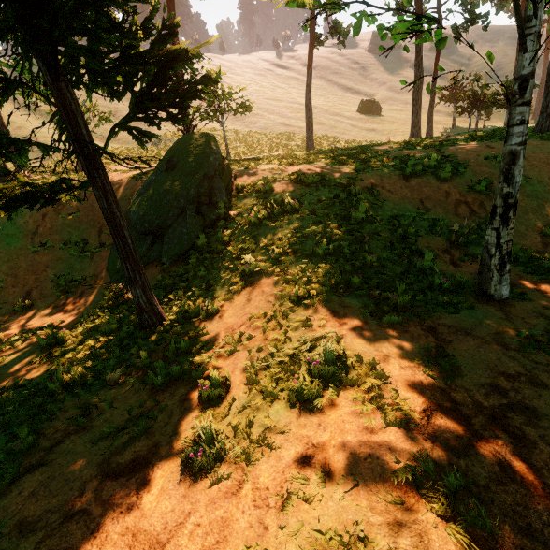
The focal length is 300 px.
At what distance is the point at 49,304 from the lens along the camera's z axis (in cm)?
1086

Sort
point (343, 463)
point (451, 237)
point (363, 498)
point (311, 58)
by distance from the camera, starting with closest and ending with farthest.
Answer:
point (363, 498) → point (343, 463) → point (451, 237) → point (311, 58)

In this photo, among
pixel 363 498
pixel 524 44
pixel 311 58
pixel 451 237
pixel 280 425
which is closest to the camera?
pixel 363 498

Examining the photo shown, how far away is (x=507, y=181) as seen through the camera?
242 inches

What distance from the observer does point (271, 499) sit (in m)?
2.97

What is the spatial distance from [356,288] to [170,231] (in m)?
7.22

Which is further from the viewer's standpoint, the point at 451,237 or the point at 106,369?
the point at 451,237

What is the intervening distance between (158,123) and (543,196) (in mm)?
13097

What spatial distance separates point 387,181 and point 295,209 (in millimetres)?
4357

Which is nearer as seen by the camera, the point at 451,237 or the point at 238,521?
the point at 238,521

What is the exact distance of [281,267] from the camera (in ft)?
27.7

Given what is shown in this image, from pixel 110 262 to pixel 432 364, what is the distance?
446 inches

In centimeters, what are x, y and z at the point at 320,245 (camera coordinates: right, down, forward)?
(128, -83, 850)

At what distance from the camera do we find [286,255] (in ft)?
28.6

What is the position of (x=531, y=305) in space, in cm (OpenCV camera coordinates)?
(565, 67, 660)

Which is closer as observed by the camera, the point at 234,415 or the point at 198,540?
the point at 198,540

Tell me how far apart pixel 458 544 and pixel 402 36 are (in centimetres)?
883

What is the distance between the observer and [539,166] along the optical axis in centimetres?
1164

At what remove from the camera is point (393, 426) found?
3584 millimetres

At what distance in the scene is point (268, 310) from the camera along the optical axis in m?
7.16

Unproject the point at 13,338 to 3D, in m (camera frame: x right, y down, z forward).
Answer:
(-7.65, 1.85, 8.70)

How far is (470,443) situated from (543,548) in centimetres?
104

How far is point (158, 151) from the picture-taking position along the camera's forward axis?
27712mm
